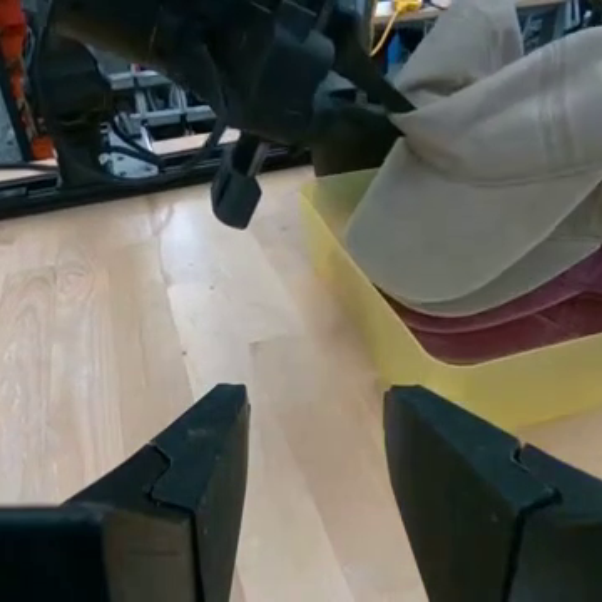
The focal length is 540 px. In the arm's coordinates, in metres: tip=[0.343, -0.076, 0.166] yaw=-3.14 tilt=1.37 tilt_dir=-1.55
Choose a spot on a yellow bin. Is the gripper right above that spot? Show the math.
Yellow bin: at (529, 398)
Spot straight below the gripper: below the picture
Error right in the picture ~ 0.118 m
Error up in the picture ~ 0.135 m
Picture right, in the arm's axes = (cos(yaw), sin(yaw)) = (cos(-3.14), sin(-3.14)) = (-1.000, -0.002)
Picture up, in the arm's axes = (-sin(yaw), cos(yaw)) = (0.002, -1.000)
Move = error right * picture right + error up * picture up = 0.118 * (-1.000, -0.002) + 0.135 * (0.002, -1.000) = (-0.118, -0.135) m
Target = tip + move = (0.343, -0.076) + (-0.118, -0.135) = (0.225, -0.211) m
Length of the move = sqrt((-0.118)**2 + (-0.135)**2) = 0.179 m
Lined up (within 0.02 m)? 0.179 >= 0.02, so no
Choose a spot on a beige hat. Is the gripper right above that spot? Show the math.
Beige hat: at (529, 153)
Spot straight below the gripper: below the picture
Error right in the picture ~ 0.129 m
Error up in the picture ~ 0.205 m
Picture right, in the arm's axes = (cos(yaw), sin(yaw)) = (cos(-3.14), sin(-3.14)) = (-1.000, -0.002)
Picture up, in the arm's axes = (-sin(yaw), cos(yaw)) = (0.002, -1.000)
Move = error right * picture right + error up * picture up = 0.129 * (-1.000, -0.002) + 0.205 * (0.002, -1.000) = (-0.129, -0.205) m
Target = tip + move = (0.343, -0.076) + (-0.129, -0.205) = (0.214, -0.281) m
Length of the move = sqrt((-0.129)**2 + (-0.205)**2) = 0.242 m
Lined up (within 0.02 m)? 0.242 >= 0.02, so no
